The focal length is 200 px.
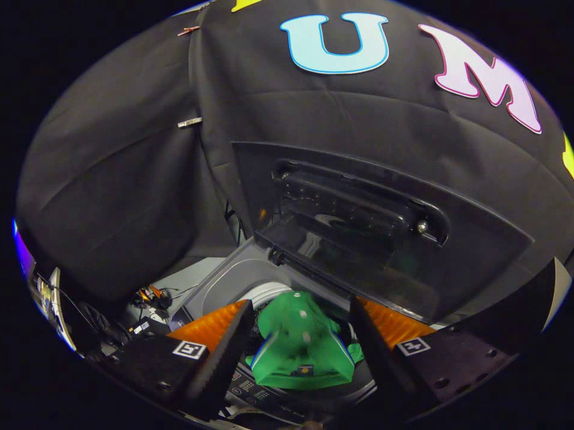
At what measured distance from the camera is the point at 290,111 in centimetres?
51.4

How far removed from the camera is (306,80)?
415 mm

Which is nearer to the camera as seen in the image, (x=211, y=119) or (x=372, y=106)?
(x=372, y=106)

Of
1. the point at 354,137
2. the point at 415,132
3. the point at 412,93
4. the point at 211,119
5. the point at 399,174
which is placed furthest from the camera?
the point at 211,119

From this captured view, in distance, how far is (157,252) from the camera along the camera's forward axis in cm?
93.1

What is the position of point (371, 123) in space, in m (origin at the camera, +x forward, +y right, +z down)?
(0.412, 0.207, -0.271)

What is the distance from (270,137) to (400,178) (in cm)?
58.8

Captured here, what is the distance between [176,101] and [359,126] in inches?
28.84

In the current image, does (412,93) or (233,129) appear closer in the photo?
(412,93)

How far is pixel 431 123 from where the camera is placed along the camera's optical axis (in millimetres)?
316

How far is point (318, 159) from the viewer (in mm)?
167

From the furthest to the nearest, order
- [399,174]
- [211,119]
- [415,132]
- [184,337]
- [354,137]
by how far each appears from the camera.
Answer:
[211,119], [354,137], [415,132], [399,174], [184,337]

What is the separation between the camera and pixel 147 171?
678mm

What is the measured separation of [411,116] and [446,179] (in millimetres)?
203

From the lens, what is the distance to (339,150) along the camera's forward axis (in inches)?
20.35

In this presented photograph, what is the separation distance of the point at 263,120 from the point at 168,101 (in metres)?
0.459

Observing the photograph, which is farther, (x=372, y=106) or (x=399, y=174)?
(x=372, y=106)

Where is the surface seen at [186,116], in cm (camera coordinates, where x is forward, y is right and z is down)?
(66.4, -44.2, -48.9)

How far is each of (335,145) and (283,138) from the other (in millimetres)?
181

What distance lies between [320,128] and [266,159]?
0.377 m

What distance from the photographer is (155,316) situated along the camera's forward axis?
0.807m

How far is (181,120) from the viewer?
2.163ft

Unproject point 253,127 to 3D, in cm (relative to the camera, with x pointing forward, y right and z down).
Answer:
(63.2, -12.6, -36.0)
